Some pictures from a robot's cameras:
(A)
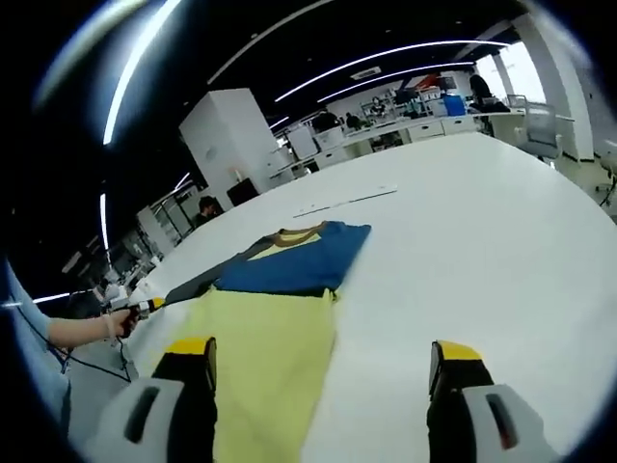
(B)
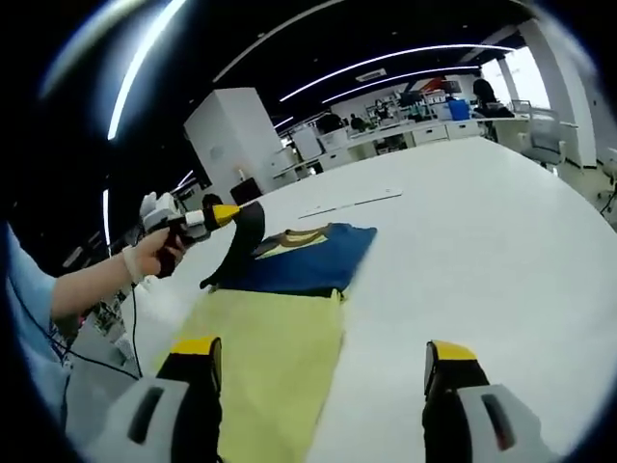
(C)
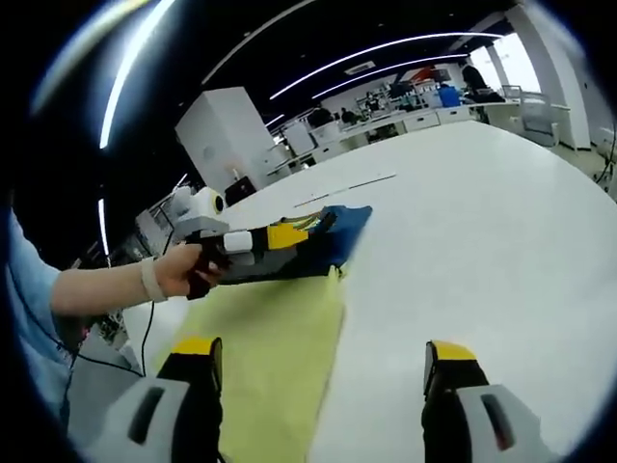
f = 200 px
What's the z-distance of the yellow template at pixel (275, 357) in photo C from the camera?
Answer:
About 17.0 cm.
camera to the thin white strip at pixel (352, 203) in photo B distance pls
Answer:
Around 50.1 cm.
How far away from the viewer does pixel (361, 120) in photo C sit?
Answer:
I'd say 425.9 cm.
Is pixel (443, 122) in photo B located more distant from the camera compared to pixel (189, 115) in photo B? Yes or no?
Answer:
No.
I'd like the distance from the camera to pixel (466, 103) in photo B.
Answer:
The camera is 135.2 cm from pixel (466, 103) in photo B.
